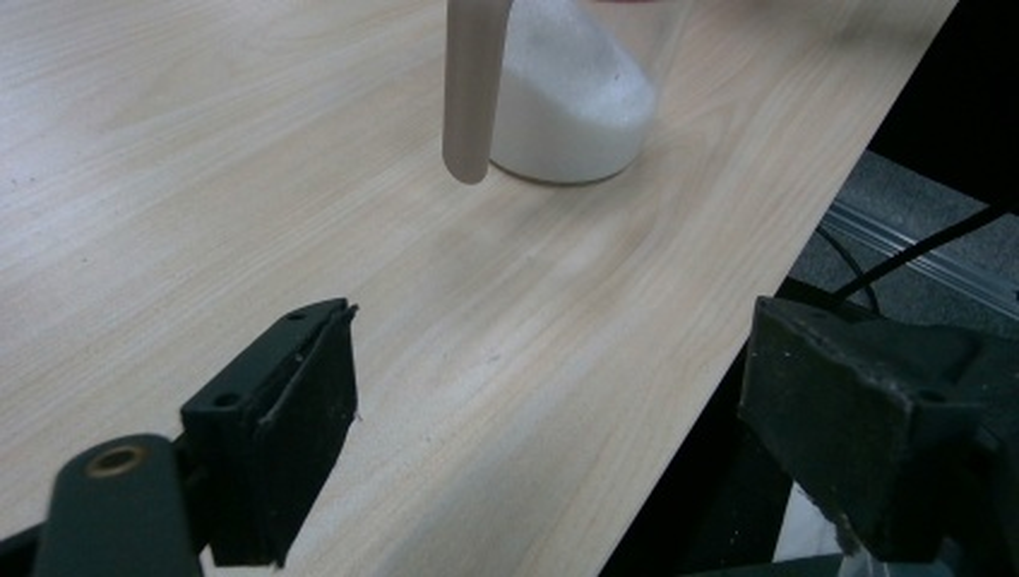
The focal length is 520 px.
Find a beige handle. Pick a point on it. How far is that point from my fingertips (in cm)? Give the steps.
Where the fingertips would meet: at (554, 323), depth: about 11.4 cm
Beige handle: at (469, 54), depth: about 14.4 cm
Ahead = object depth - fingertip depth = 14.4 - 11.4 = 3.0 cm
Right of the fingertips: about -2.1 cm
Down from the fingertips: about -7.3 cm
Straight-line distance = sqrt(ahead^2 + right^2 + down^2) = sqrt(3.0^2 + (-2.1)^2 + (-7.3)^2) = 8.2 cm
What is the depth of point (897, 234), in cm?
112.6
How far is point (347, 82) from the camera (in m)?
0.245
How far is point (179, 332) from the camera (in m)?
0.160
